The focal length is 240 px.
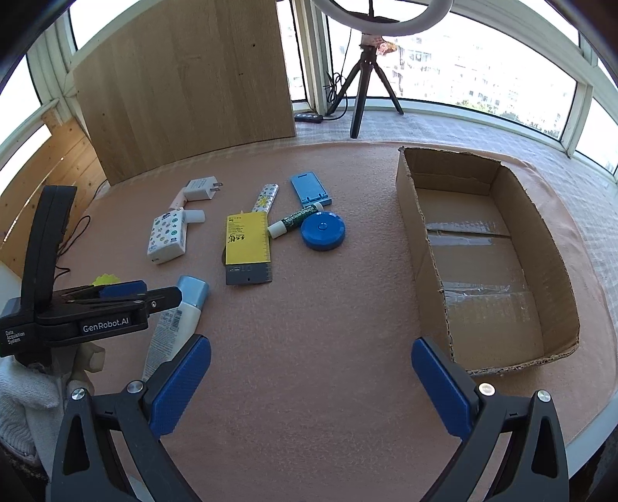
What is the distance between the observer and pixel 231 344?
8.42 inches

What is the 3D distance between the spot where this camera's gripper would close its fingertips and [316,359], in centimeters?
8.2

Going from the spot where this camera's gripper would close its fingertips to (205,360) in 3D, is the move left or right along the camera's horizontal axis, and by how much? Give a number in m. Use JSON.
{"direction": "left", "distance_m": 0.050}

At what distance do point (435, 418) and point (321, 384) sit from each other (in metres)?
0.107

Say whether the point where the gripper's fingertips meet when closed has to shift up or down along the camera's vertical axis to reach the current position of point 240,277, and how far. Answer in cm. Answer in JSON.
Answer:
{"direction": "up", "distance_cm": 2.7}

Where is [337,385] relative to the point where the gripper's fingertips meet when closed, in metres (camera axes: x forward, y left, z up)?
(0.054, -0.022, -0.062)

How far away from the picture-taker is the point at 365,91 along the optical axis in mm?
342

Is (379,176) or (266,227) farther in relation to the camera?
(379,176)

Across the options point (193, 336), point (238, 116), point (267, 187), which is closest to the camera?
point (193, 336)

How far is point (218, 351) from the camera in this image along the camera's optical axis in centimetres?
21.1

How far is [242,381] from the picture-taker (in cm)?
19.3

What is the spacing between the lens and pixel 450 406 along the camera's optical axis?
2.54 inches

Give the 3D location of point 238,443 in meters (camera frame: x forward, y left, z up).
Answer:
(0.161, 0.062, -0.154)

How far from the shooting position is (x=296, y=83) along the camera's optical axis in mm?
444

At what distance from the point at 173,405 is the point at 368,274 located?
0.207m

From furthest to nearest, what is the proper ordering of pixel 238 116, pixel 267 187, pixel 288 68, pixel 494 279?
pixel 288 68
pixel 238 116
pixel 267 187
pixel 494 279

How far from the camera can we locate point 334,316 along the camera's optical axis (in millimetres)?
218

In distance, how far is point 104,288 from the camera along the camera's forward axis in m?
0.171

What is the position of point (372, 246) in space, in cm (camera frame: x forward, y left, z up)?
(25.4, -6.8, 2.3)

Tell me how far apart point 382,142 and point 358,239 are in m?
0.232

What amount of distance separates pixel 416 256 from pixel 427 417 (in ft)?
0.495

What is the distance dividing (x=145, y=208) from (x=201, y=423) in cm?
38.6

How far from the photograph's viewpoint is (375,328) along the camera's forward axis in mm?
207

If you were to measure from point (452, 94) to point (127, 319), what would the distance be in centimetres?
75.5

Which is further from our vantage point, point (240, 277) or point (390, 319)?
point (240, 277)

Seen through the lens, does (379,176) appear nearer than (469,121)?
Yes

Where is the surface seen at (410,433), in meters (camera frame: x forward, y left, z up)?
(0.151, -0.083, -0.137)
